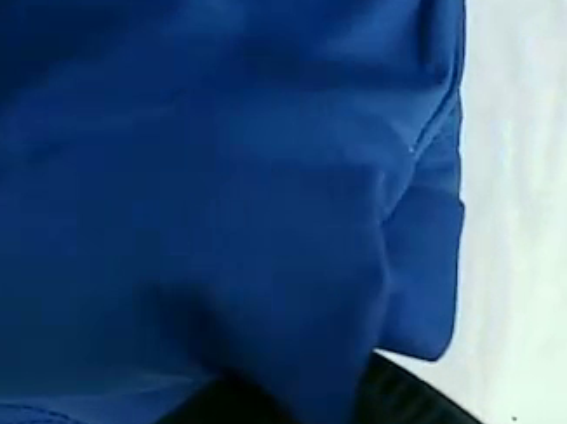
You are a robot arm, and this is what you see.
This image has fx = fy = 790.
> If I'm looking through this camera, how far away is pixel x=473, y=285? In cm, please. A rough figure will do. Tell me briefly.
It's about 18 cm away.
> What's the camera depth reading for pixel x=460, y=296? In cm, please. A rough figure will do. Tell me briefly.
It's about 18 cm away.
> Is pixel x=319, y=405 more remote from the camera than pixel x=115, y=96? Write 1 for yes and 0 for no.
0
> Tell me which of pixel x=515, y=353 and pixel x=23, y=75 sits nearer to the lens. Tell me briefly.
Pretty sure it's pixel x=23, y=75.
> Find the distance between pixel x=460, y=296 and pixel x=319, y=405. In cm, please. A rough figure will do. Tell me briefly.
About 7 cm apart.
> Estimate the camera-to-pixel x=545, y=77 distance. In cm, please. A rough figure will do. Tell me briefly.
Close to 17 cm.
